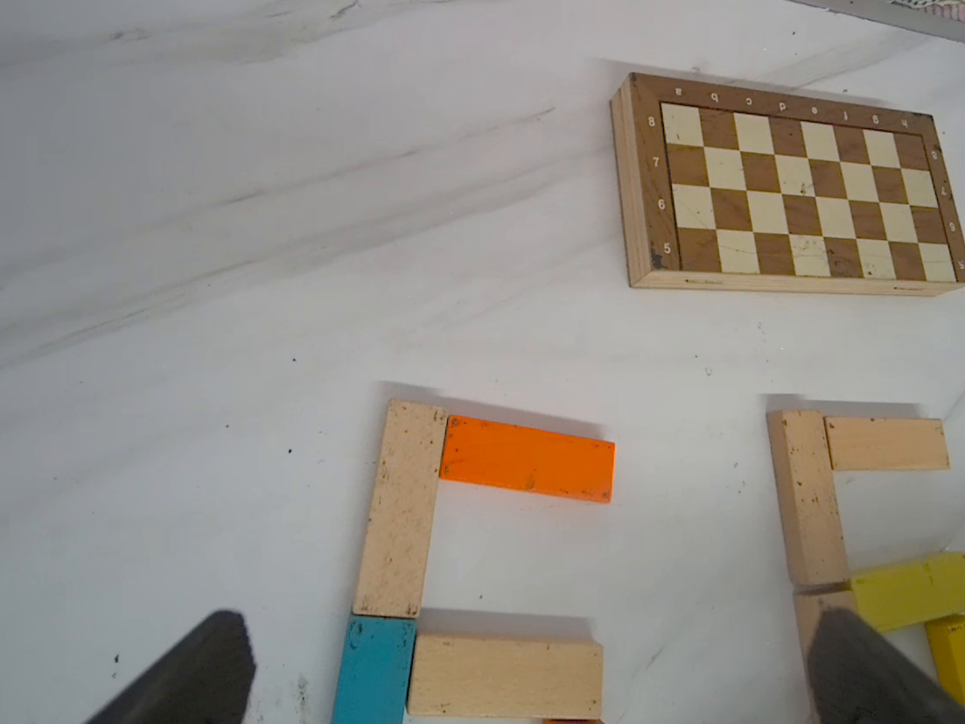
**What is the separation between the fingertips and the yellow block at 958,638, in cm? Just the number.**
36.3

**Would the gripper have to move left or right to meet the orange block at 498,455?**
left

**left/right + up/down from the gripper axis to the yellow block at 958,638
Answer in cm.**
24.2 to the right; 21.9 down

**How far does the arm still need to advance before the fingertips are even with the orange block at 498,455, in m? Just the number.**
0.168

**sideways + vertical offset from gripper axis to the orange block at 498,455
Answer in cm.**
1.8 to the left; 10.3 down

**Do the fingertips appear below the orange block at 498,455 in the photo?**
yes

